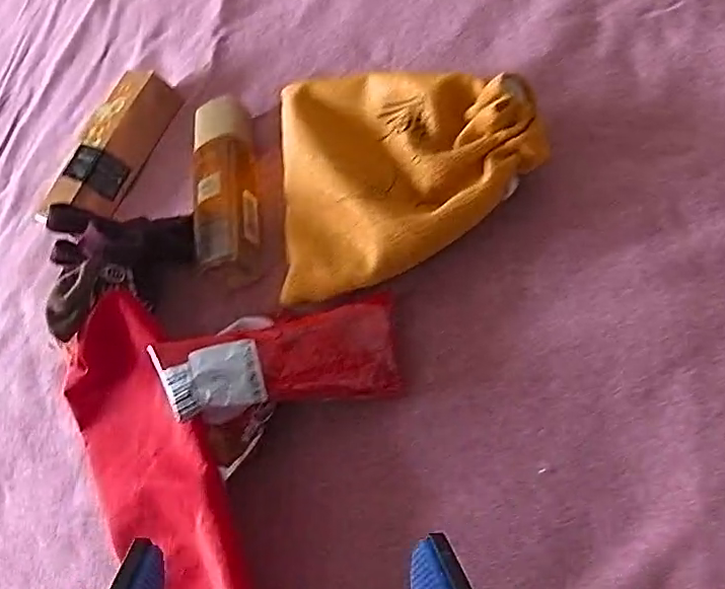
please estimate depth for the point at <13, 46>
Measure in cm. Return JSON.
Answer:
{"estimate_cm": 61.6}
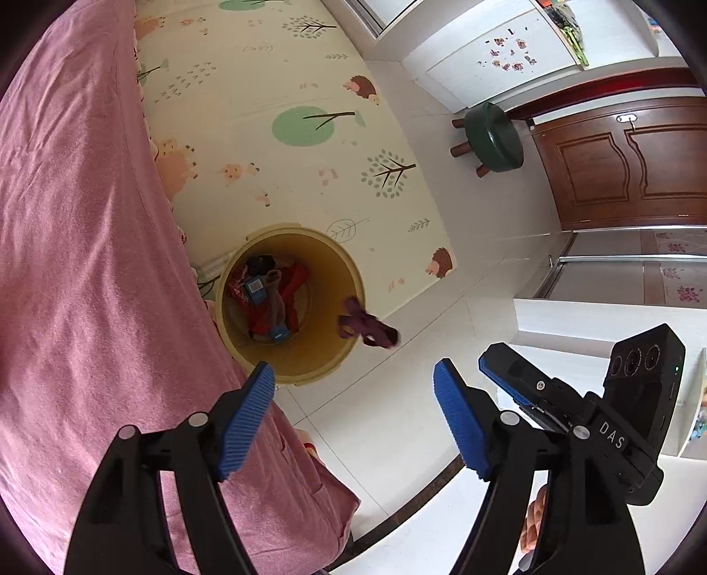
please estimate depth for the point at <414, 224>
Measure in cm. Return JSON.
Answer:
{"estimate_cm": 92.9}
